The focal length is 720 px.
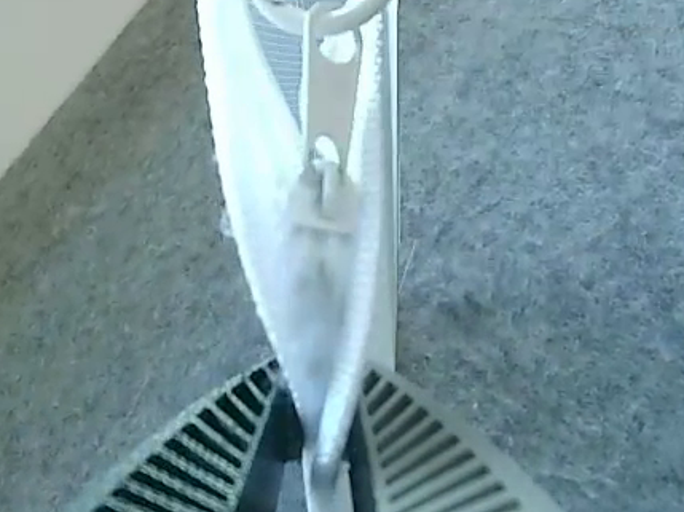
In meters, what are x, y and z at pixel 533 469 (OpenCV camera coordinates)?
(0.065, 0.073, 0.247)

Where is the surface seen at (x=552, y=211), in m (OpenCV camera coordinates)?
(0.083, -0.018, 0.284)

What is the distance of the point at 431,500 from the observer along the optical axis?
0.092 metres

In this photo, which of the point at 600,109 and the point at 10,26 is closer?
the point at 600,109

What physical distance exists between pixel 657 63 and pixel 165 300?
240 millimetres

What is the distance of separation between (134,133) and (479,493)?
0.357 metres

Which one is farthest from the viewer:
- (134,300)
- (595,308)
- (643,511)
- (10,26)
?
(10,26)

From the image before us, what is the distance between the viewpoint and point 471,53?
1.092 feet

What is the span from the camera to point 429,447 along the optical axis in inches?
4.00

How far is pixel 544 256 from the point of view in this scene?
27.7 centimetres

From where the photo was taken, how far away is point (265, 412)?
0.113 metres

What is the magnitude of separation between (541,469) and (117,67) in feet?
1.117

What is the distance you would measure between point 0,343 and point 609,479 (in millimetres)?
304

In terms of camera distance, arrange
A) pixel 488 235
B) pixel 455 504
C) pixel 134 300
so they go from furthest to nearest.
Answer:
pixel 134 300 → pixel 488 235 → pixel 455 504

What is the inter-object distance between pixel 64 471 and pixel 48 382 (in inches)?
1.92

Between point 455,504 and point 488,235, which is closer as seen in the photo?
point 455,504

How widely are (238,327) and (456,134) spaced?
0.424 ft

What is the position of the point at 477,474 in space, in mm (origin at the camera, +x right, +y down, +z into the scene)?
(18, 29, 95)

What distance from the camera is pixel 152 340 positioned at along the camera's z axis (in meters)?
0.337

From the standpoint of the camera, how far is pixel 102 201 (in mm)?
393

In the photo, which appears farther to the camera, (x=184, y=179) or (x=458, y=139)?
(x=184, y=179)

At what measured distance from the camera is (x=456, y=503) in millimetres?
91

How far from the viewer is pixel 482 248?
0.947 feet
